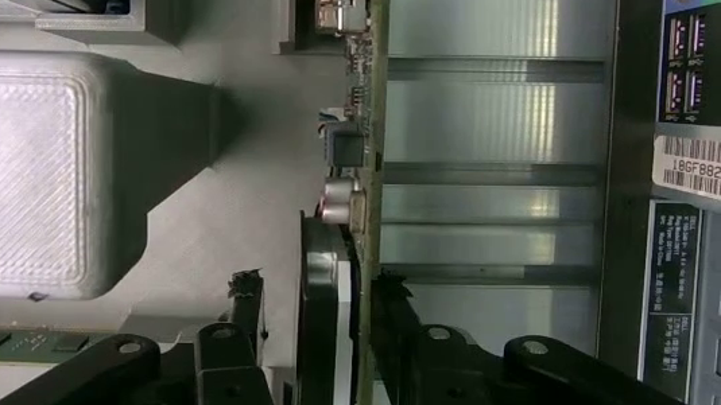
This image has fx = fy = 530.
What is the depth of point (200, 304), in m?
0.202
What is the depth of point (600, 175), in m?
0.195
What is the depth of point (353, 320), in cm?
12.3
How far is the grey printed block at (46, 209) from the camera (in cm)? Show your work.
Physical size ≈ 2.7 cm
Endpoints: (45, 296), (50, 52)
Size in pixels = √((50 - 45)² + (296 - 52)²) = 244 px
Distance from the camera = focal length × physical size / size in pixels = 530 × 2.7 / 244 = 5.9 cm
